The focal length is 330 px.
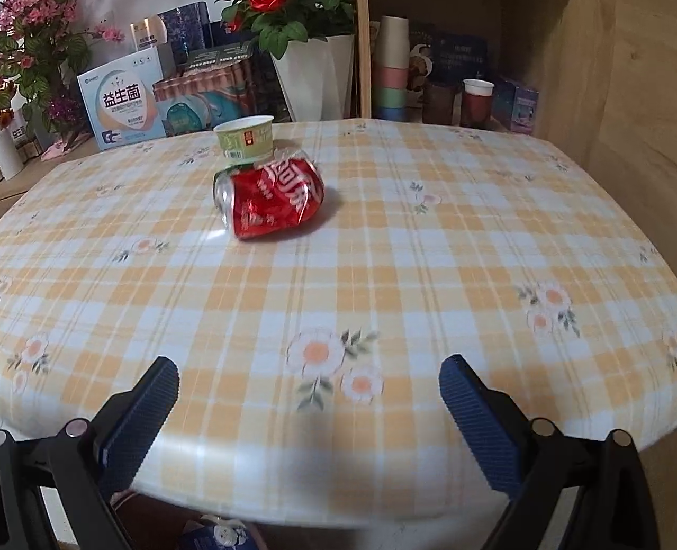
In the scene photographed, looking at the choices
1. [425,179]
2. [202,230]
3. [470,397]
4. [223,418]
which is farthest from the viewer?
[425,179]

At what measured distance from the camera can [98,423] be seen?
0.063 metres

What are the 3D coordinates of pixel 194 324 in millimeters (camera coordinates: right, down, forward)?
(-110, 39, 232)

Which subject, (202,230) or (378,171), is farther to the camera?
(378,171)

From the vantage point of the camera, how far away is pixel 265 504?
15.1cm

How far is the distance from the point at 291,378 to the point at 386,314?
0.275 ft

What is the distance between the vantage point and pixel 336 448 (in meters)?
0.169

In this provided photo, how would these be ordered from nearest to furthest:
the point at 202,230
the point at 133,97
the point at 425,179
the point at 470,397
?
the point at 470,397 → the point at 202,230 → the point at 425,179 → the point at 133,97

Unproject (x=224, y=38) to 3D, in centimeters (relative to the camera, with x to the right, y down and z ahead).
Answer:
(-28.1, -61.2, 64.2)

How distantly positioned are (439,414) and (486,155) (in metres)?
0.431

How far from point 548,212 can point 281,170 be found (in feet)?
1.071

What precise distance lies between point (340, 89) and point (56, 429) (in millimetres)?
668

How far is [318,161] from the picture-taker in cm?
42.9

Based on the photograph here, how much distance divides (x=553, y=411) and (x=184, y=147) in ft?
2.070

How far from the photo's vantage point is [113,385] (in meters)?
0.188

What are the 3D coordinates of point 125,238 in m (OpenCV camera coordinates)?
(-0.245, -0.042, 0.317)

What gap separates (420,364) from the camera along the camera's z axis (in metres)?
0.209

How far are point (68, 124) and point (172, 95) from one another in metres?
0.626

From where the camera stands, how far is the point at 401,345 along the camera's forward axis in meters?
0.220

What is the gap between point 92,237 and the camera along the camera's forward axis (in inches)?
12.67

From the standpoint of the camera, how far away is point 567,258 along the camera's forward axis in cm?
28.4

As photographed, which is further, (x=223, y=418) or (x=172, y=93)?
(x=172, y=93)

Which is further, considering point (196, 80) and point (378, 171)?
point (196, 80)
